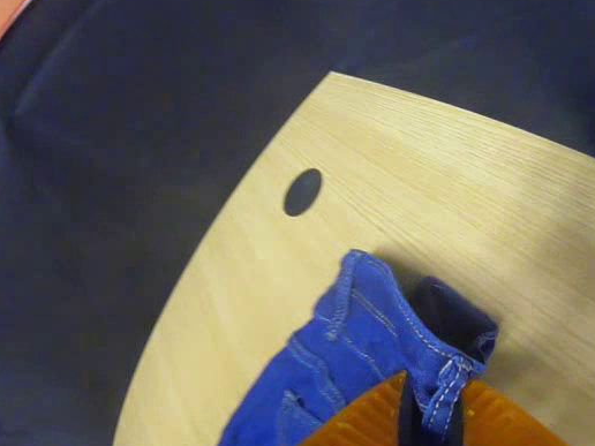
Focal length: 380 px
Range to the surface at (549,248)?
A. 7 inches B. 5 inches
A.

Range to the surface at (401,37)?
A. 26 inches B. 67 inches C. 16 inches D. 42 inches
C.

Range to the surface at (542,33)?
A. 23 inches B. 14 inches C. 37 inches
B.

Range to the surface at (424,397)?
A. 5 inches B. 9 inches
A.

Range to the surface at (197,246)?
A. 20 inches B. 13 inches C. 30 inches D. 45 inches
A.

Range to the surface at (202,338)?
A. 9 inches B. 16 inches
B.

Tell me how far into the scene the surface at (334,261) sits, measured from the camera.
A. 22 inches B. 11 inches C. 41 inches D. 77 inches
B.

